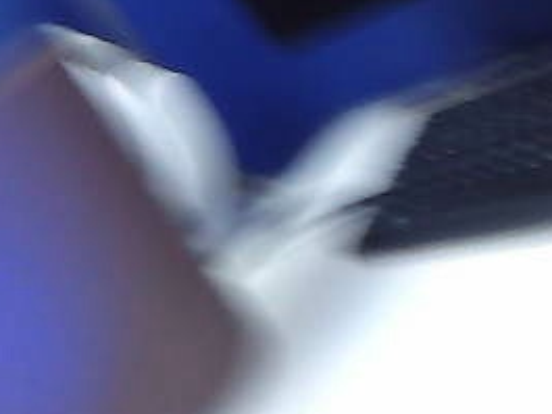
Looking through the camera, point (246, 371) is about 61.6 centimeters away.
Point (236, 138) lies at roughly 108.7 centimeters from the camera.
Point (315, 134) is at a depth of 100.2 centimeters.
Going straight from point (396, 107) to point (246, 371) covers 34.3 centimeters.
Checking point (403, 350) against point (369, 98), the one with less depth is point (403, 350).
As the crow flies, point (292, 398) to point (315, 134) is 46.3 centimeters.
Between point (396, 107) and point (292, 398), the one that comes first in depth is point (292, 398).
